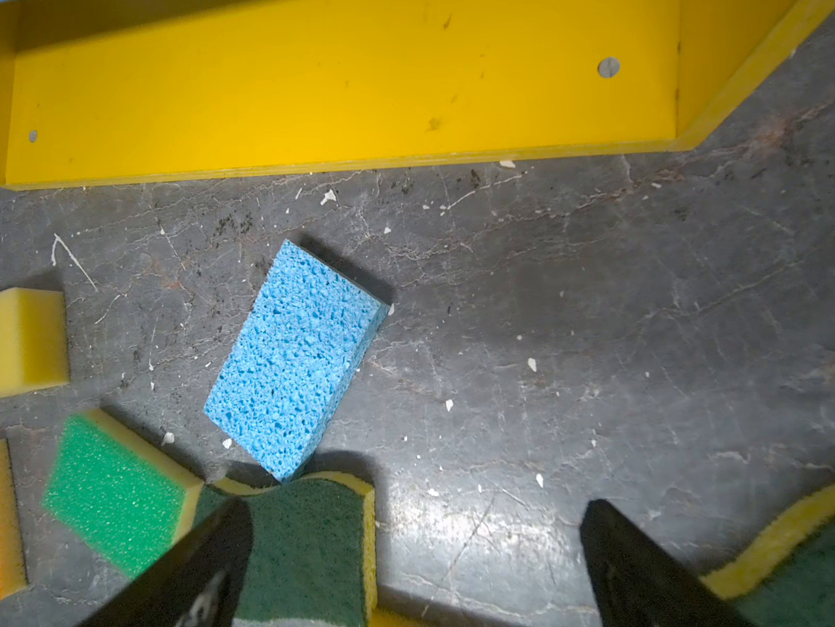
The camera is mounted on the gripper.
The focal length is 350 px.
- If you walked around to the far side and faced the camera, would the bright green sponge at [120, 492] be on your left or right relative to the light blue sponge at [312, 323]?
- right
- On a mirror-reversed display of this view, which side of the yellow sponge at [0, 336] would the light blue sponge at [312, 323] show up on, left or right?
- left
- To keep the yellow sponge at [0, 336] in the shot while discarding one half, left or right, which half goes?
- right
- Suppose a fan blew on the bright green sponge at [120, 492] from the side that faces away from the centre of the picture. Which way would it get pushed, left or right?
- right
